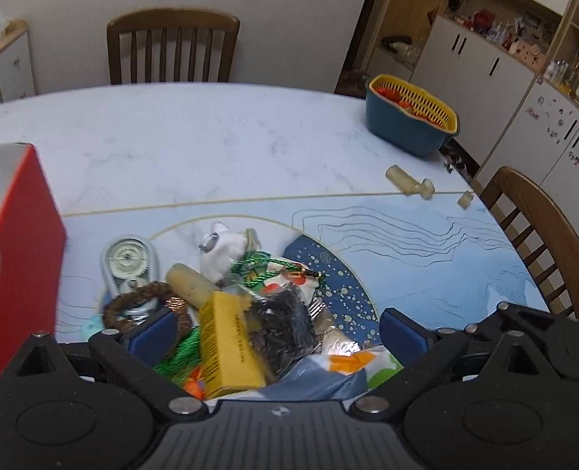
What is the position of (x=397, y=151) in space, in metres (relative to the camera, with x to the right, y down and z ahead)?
(0.180, -0.139, 0.498)

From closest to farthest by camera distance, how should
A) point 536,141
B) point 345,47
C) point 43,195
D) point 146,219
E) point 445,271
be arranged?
1. point 43,195
2. point 146,219
3. point 445,271
4. point 345,47
5. point 536,141

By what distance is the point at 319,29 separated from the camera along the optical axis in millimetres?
1072

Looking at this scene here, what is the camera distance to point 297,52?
1.131 m

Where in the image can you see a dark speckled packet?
(283,326)

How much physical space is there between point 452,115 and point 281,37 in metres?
0.843

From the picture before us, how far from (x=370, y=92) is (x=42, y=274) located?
0.488m

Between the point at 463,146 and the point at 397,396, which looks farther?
the point at 463,146

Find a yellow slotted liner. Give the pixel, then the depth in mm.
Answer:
(433,106), 537 mm

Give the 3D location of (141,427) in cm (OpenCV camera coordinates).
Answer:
(-2.8, 3.8, 4.9)

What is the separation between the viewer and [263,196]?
350 mm

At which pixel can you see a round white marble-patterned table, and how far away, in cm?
(214,143), 39.3 cm

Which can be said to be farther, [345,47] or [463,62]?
[463,62]

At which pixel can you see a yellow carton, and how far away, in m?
(227, 343), 0.190 m

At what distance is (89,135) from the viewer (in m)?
0.353

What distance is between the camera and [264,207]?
0.341 metres

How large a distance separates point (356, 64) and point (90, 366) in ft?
10.682

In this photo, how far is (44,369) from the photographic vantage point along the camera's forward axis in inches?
2.73

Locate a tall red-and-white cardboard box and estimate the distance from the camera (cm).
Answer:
(15, 258), 14.7 cm

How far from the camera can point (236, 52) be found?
1.057 meters

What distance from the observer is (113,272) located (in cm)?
23.3

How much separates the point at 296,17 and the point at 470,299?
1.142m
